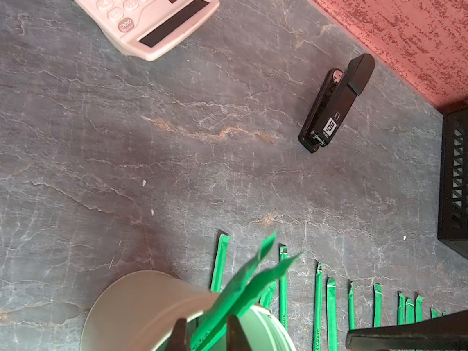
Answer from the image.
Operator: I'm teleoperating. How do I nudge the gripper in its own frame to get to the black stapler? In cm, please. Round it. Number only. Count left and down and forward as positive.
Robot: -19, -2, 33
